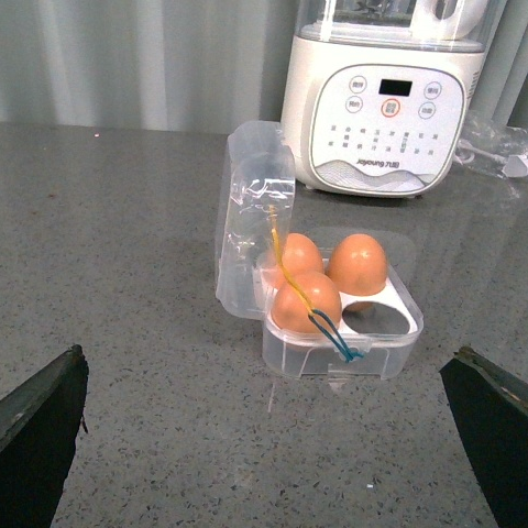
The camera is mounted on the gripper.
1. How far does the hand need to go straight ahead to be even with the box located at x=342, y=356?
The approach-axis offset between the TCP and the box located at x=342, y=356 is 0.126 m.
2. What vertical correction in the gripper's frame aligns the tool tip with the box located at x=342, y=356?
The up/down move of the end effector in its own frame that lines it up with the box located at x=342, y=356 is 0.108 m down.
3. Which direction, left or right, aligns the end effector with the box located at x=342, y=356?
The side of the gripper that the box located at x=342, y=356 is on is the right.
